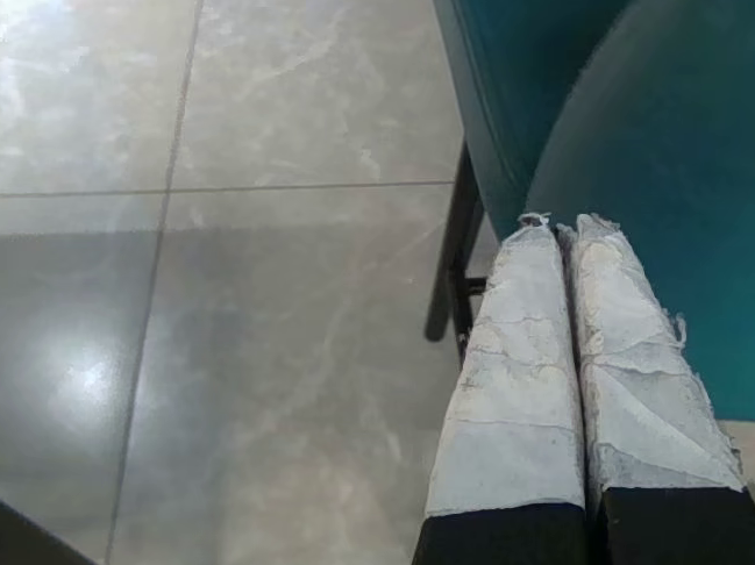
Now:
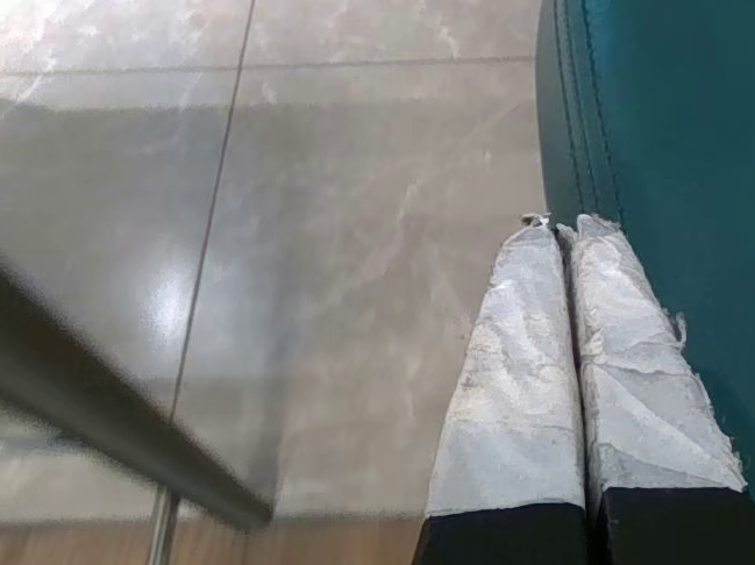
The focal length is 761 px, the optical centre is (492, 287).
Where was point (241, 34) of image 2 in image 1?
[168, 156]
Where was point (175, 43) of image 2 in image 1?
[101, 165]
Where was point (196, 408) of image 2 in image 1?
[132, 544]
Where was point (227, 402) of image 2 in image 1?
[163, 537]
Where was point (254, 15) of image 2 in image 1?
[180, 137]
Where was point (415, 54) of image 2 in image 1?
[339, 176]
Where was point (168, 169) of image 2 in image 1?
[97, 296]
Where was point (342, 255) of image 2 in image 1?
[273, 381]
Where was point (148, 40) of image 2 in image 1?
[73, 162]
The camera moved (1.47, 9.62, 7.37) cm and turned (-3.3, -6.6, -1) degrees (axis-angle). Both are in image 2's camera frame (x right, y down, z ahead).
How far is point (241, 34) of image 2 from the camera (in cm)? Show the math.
Same point in image 1: (168, 156)
Lens distortion: small
Corrected for the turn = (168, 156) rotated by (3.3, 6.6, 1) degrees = (267, 112)
Parallax in y = 112 - 34 = 78 px
Pixels from centre = 112 - 287 = -175 px
Depth = (focal length · move down - pixels from centre · move ahead) / parallax = (761 · 9.62 - (-175) · 7.37) / 78 = (7320.82 - (-1289.75)) / 78 = 8610.57 / 78 = 110.4 cm
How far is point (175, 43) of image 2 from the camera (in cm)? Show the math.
Same point in image 1: (101, 165)
Lens distortion: small
Corrected for the turn = (101, 165) rotated by (3.3, 6.6, 1) degrees = (205, 121)
Parallax in y = 121 - 43 = 78 px
Pixels from centre = 121 - 287 = -166 px
Depth = (focal length · move down - pixels from centre · move ahead) / parallax = (761 · 9.62 - (-166) · 7.37) / 78 = (7320.82 - (-1223.42)) / 78 = 8544.24 / 78 = 109.5 cm
